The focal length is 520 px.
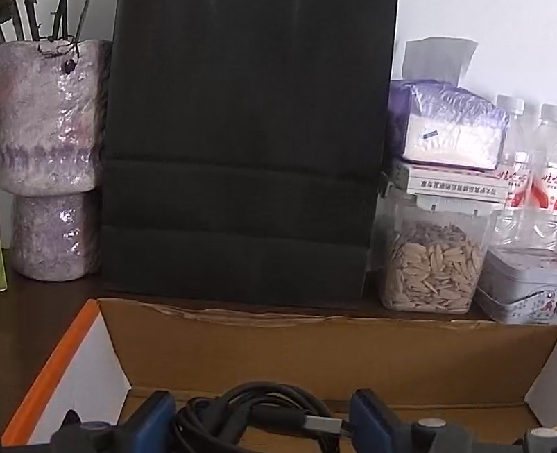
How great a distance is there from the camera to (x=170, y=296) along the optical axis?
49.4cm

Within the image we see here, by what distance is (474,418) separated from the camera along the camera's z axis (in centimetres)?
32.8

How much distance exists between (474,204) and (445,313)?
11.9cm

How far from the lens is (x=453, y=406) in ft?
1.115

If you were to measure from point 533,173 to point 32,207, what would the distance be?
0.537 m

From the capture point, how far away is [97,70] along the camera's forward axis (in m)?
0.450

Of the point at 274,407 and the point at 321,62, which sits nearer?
the point at 274,407

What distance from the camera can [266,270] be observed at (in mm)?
486

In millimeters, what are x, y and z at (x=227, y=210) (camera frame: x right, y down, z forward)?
(-46, -15, 473)

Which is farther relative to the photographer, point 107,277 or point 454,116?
point 107,277

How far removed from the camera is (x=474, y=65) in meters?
0.543

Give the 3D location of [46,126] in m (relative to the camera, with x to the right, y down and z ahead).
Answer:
(-0.210, -0.095, 0.434)

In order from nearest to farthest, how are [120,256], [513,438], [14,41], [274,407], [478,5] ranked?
[274,407]
[513,438]
[14,41]
[120,256]
[478,5]

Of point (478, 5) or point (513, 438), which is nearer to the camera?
point (513, 438)

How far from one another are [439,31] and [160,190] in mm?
349

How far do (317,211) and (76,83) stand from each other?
251 millimetres

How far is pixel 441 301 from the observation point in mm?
495

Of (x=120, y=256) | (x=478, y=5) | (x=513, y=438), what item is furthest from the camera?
(x=478, y=5)

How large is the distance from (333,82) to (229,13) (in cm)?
11.1

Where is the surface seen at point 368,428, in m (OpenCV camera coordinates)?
(0.022, 0.048, 0.117)

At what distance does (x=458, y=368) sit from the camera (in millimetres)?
331

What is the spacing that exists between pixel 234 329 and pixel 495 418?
0.197 meters

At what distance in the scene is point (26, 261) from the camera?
1.590ft
